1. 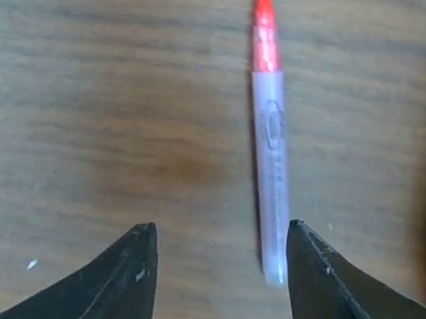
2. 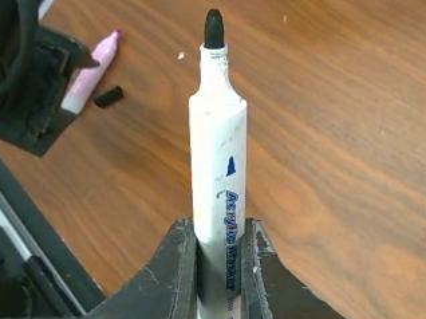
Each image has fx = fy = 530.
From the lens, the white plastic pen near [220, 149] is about 0.12 meters away.
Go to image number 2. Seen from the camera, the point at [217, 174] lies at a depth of 0.12 meters.
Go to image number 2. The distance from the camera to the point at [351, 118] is 0.41 meters.
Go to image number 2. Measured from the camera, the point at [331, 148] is 0.41 meters away.
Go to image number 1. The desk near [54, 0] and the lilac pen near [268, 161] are 0.09 meters apart.
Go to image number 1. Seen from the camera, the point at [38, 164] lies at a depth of 0.19 meters.
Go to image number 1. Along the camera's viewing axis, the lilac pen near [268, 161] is 0.19 meters out.
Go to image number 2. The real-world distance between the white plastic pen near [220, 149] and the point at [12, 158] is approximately 0.53 meters.
